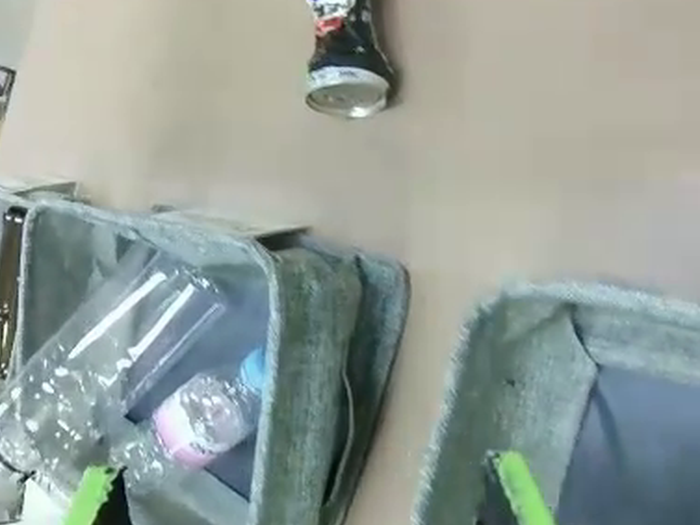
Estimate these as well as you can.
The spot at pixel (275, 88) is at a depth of 0.507 metres.
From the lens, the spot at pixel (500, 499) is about 0.124 metres away.
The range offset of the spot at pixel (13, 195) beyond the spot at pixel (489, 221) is 0.222 metres.
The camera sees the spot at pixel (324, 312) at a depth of 0.354 metres.
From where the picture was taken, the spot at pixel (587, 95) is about 0.356 metres away.
